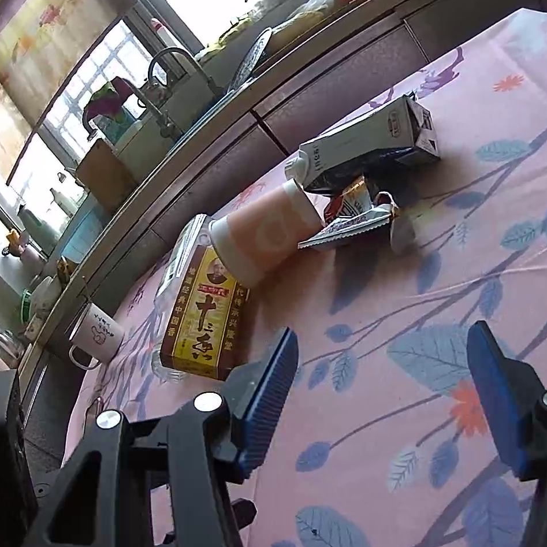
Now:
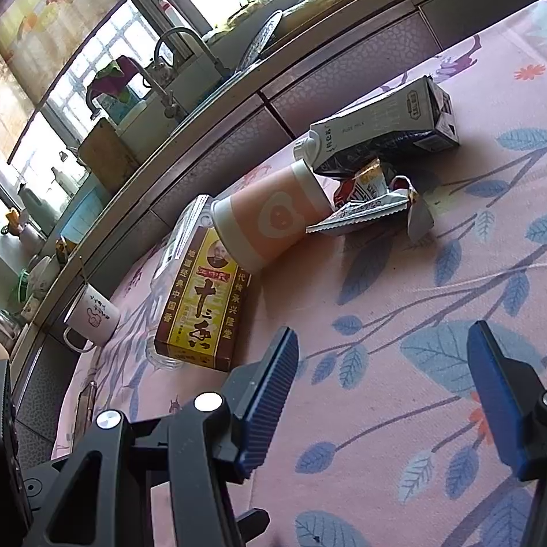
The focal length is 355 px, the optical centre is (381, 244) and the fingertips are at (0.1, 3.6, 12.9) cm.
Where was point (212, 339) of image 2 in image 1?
[214, 351]
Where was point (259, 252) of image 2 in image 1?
[256, 267]
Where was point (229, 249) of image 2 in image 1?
[227, 265]
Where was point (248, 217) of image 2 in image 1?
[245, 234]
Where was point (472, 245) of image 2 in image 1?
[451, 254]
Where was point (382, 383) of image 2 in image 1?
[370, 384]
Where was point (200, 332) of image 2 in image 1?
[202, 345]
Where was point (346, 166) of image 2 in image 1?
[335, 183]
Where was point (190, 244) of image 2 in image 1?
[190, 262]
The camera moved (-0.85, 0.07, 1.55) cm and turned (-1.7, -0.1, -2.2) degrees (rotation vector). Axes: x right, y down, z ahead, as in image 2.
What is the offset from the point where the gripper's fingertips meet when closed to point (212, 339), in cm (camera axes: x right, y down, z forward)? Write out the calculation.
Match in image 1: (214, 351)
Lens distortion: too large to triangulate
Depth: about 22.6 cm
Right of the camera: about -12.0 cm
Down from the camera: about 6.7 cm
Offset = (right, down, depth) - fingertips = (-12.0, 6.7, 22.6) - (0.1, 3.6, 12.9) = (-12.1, 3.1, 9.7) cm
Between the fingers? no
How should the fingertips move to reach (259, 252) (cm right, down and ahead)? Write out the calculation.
Match in image 1: (256, 267)
Lens distortion: small
With the camera's turn undone = (256, 267) rotated by (1.7, 0.1, 2.2) degrees = (256, 252)
Disparity in x = 256 - 259 = -3 px, too small to triangulate
Depth: about 26.0 cm
Right of the camera: about -9.3 cm
Down from the camera: about 0.6 cm
Offset = (right, down, depth) - fingertips = (-9.3, 0.6, 26.0) - (0.1, 3.6, 12.9) = (-9.4, -3.0, 13.1) cm
Between the fingers? no
